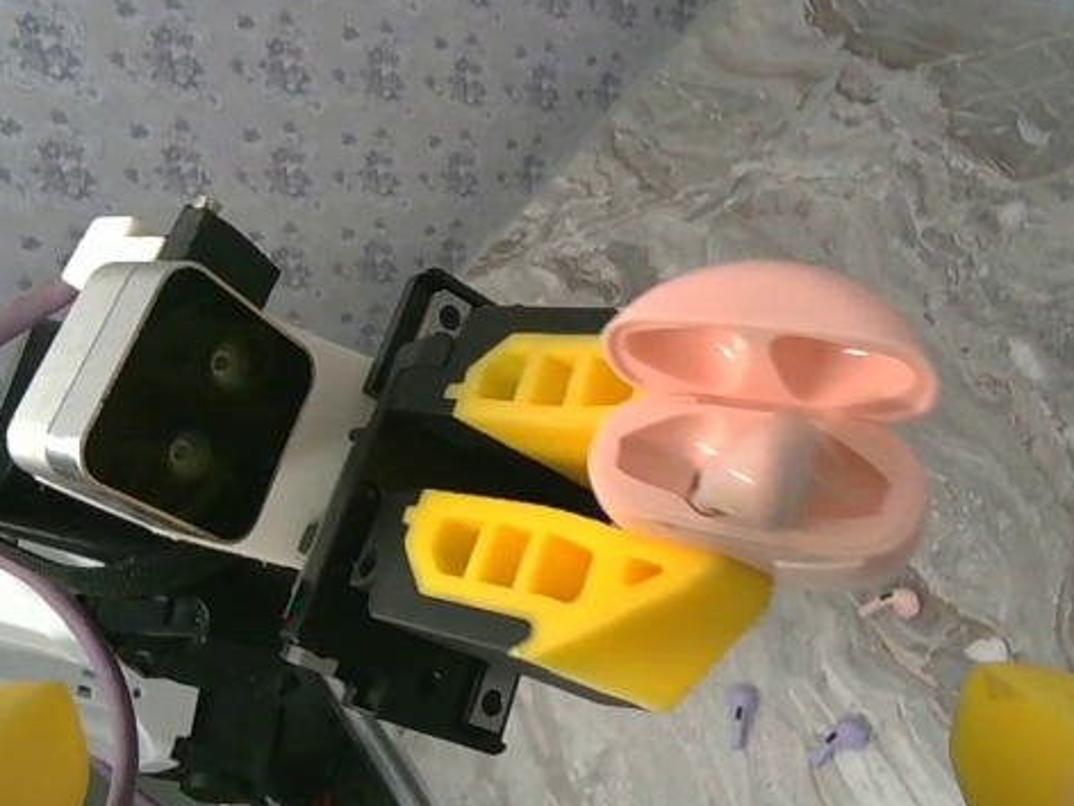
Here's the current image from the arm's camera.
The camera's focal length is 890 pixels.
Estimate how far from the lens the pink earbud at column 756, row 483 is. Approximately 12.1 cm.
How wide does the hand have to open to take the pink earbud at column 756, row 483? About 1.4 cm.
